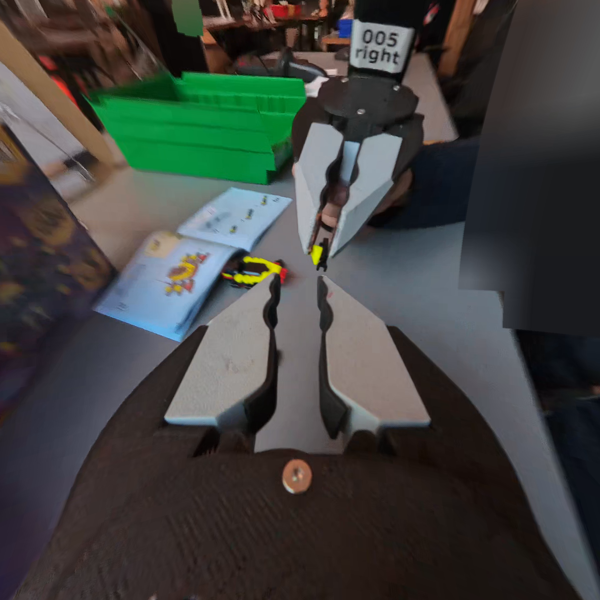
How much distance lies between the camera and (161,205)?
0.369 metres

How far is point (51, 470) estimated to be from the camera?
0.521 feet

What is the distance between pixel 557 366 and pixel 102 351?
41.6cm

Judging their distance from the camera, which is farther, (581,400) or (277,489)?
(581,400)

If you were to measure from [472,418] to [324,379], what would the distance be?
0.126 ft

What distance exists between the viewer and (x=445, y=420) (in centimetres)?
6.4

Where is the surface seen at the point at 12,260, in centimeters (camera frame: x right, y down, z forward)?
(-20.1, -2.8, 17.6)

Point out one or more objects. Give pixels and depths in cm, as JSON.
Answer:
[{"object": "green bin", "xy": [201, 130], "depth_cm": 36.0}, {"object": "open instruction booklet", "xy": [194, 259], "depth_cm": 25.9}]

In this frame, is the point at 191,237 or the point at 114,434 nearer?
the point at 114,434

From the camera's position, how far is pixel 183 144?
1.271 ft

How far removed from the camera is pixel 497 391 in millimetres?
183

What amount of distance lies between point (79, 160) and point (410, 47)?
1.110 feet

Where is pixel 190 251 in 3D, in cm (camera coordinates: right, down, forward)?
(-11.5, -5.2, 26.6)

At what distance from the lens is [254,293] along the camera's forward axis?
11.4 centimetres

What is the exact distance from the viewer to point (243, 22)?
8.898 ft

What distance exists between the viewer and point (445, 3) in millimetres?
2516

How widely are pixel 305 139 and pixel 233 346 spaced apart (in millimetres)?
156

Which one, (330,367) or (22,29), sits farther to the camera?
(22,29)
